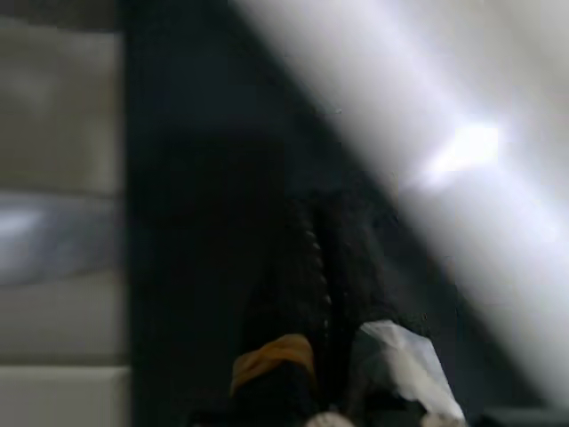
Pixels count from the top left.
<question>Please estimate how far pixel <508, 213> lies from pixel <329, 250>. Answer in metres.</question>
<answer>approx 0.108 m</answer>
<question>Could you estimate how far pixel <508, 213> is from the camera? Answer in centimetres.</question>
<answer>Approximately 14.2 cm.</answer>
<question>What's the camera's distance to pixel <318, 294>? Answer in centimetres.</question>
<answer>6.2 cm from the camera.</answer>
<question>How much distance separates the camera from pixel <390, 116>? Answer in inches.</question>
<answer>Maybe 5.5 in.</answer>
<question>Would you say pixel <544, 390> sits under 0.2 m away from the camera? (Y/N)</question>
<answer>Y</answer>
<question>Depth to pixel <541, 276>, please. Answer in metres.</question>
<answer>I'd estimate 0.144 m.</answer>
